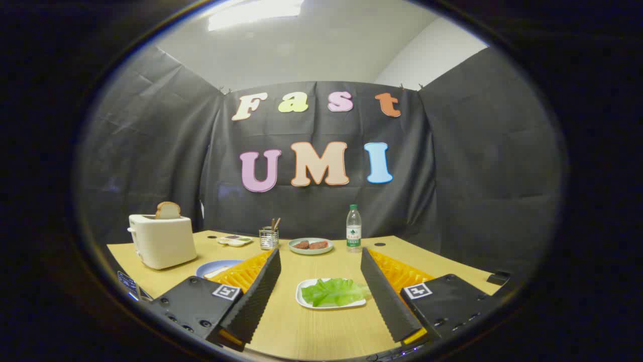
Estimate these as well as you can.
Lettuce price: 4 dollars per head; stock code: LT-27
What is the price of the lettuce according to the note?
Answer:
4 dollars per head
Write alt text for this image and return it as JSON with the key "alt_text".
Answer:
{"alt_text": "Fisheye view of a gripper over a table with a toaster, lettuce and a bottle, with the words Fast UMI on a black curtain behind"}
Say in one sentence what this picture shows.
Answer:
A gripper's two jaws reach over a wooden table set with a toaster, a bottle, and plates of food, in front of a black backdrop with colorful letters.
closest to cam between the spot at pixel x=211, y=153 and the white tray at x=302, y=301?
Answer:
the white tray at x=302, y=301
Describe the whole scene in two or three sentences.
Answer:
A wide, round fisheye view looks out over a light wooden table from between two black and yellow gripper jaws. On the table are a white toaster with a slice of bread, a dish of green leaves, a plate of brown food, and a clear bottle with a green cap. Black cloth surrounds the table, and large colorful letters on it spell "Fast UMI".
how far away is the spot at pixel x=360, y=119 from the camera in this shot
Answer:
about 1.093 meters
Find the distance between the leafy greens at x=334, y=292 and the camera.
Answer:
about 0.295 meters
